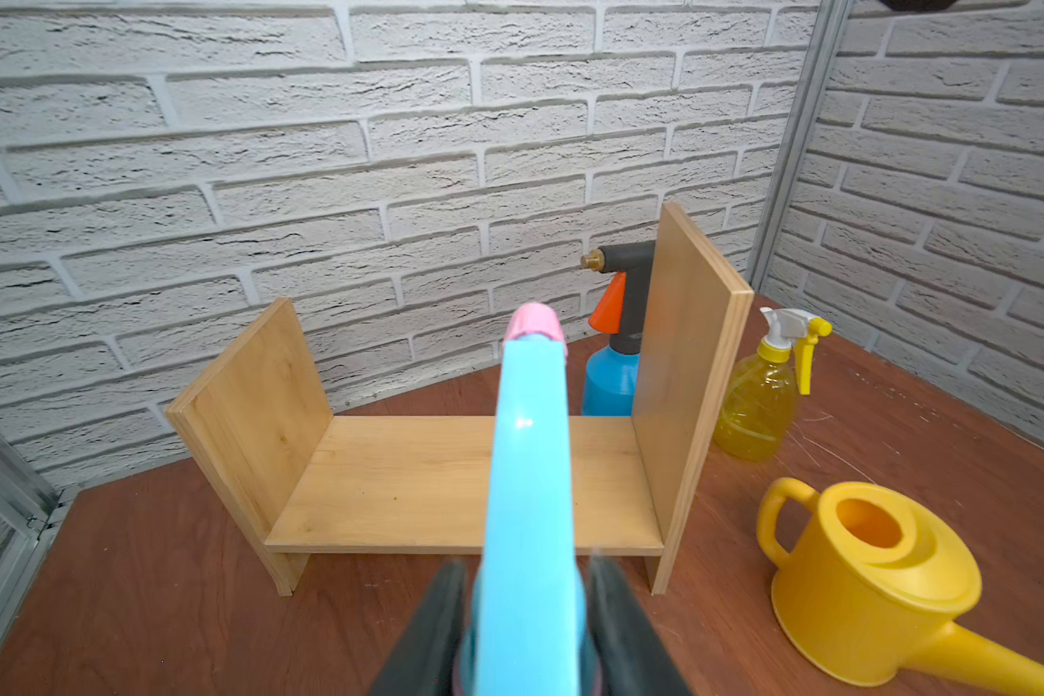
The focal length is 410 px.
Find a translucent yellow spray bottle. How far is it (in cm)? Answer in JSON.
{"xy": [764, 389], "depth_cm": 45.3}
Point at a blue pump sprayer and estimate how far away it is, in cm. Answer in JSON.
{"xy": [613, 364], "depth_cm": 47.1}
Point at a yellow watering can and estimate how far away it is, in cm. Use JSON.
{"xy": [877, 578], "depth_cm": 27.7}
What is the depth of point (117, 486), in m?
0.49
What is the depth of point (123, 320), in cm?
46.3
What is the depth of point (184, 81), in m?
0.39
